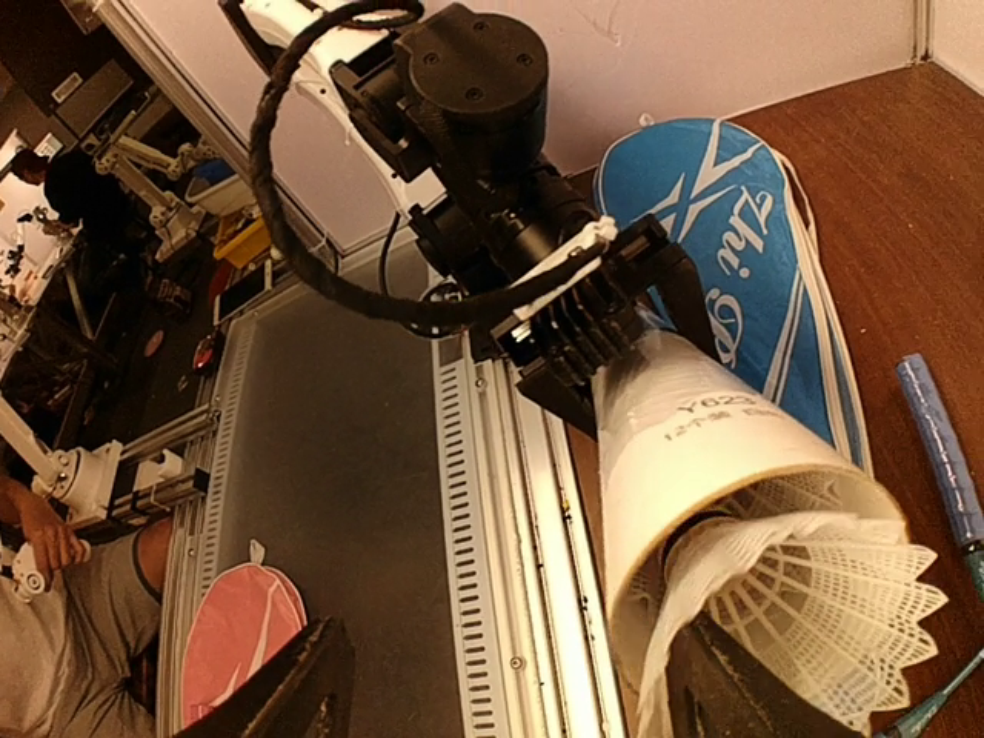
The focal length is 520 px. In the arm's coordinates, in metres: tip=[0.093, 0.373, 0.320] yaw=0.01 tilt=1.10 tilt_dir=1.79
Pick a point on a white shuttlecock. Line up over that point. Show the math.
White shuttlecock: at (815, 591)
Going straight down, the gripper lands at: (670, 676)
Gap right in the picture ≈ 0.065 m
Gap up in the picture ≈ 0.005 m
Picture right, in the arm's axes = (cos(yaw), sin(yaw)) = (cos(0.01), sin(0.01)) = (1.000, 0.010)
Picture up, in the arm's axes = (-sin(yaw), cos(yaw)) = (-0.010, 1.000)
Move = gap right · picture right + gap up · picture up = 0.065 · (1.000, 0.010) + 0.005 · (-0.010, 1.000) = (0.065, 0.006) m
Target = tip + move = (0.093, 0.373) + (0.065, 0.006) = (0.158, 0.379) m
Distance to move = √(0.065² + 0.006²) = 0.065 m
Lined up before the move (within 0.02 m)? 0.065 ≥ 0.02, so no
